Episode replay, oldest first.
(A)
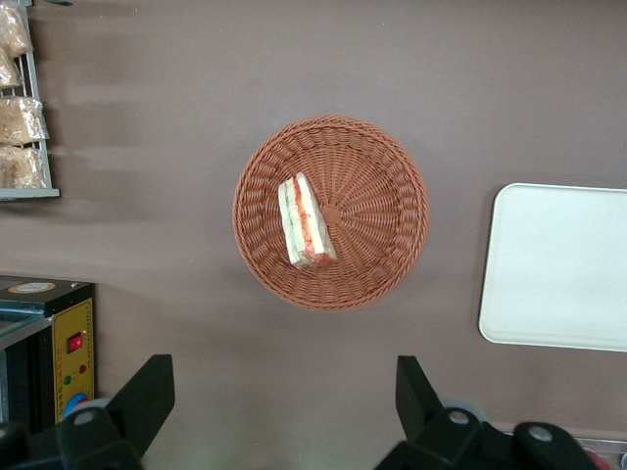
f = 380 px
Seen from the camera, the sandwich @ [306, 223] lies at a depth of 52.6 cm.
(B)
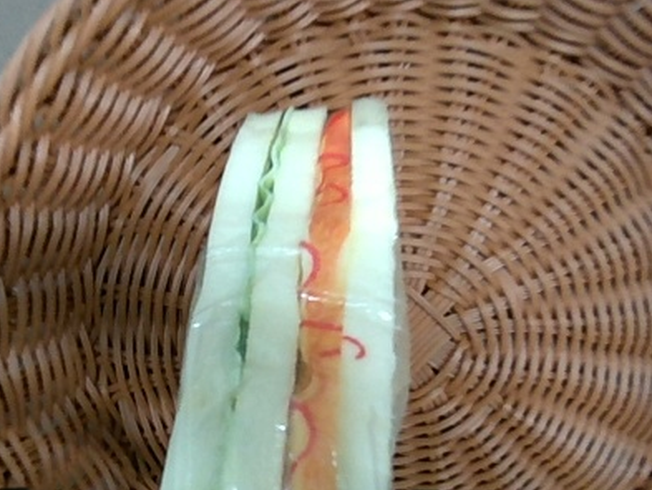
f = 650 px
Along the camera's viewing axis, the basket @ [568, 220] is 22.5 cm out.
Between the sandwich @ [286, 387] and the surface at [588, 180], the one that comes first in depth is the sandwich @ [286, 387].
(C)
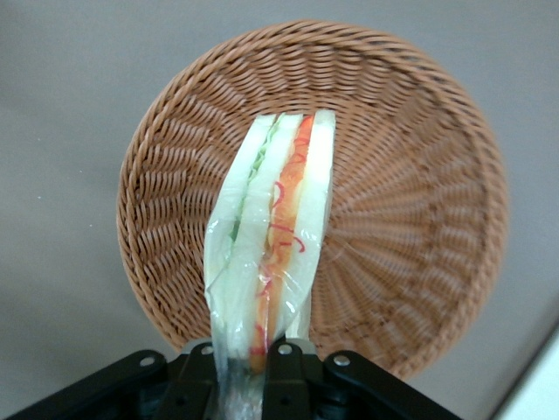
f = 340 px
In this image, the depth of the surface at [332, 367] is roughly 10.5 cm.
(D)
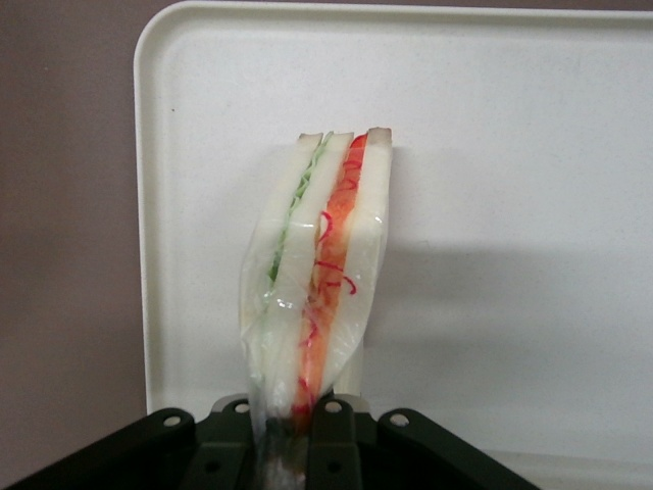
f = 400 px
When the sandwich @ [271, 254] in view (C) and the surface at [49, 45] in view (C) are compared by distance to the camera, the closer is the sandwich @ [271, 254] in view (C).
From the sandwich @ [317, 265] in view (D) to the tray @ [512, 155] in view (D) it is 13.8 cm.
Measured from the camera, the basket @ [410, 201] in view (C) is 28.5 cm away.
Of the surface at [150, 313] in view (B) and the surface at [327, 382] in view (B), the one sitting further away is the surface at [150, 313] in view (B).
